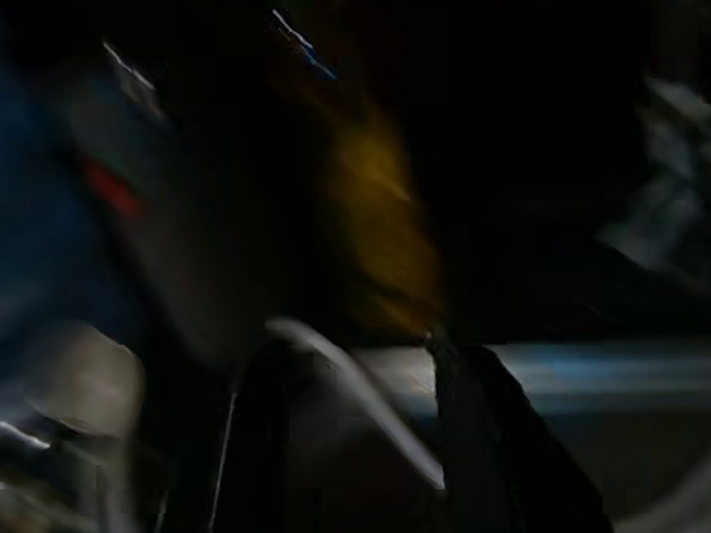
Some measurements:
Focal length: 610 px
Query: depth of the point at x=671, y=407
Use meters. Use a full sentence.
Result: The distance between the lens and the point at x=671, y=407 is 0.35 m.
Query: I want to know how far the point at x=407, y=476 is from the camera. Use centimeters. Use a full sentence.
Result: In camera coordinates, the point at x=407, y=476 has a depth of 41 cm.
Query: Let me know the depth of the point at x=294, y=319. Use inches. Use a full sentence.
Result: In camera coordinates, the point at x=294, y=319 has a depth of 19 in.
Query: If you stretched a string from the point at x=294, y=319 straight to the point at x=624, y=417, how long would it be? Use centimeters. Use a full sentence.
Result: The segment joining the point at x=294, y=319 and the point at x=624, y=417 has a length of 24 cm.
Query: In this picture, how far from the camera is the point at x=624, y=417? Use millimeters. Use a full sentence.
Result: The point at x=624, y=417 appears at a camera distance of 363 mm.
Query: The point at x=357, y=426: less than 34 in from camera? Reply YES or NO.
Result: YES
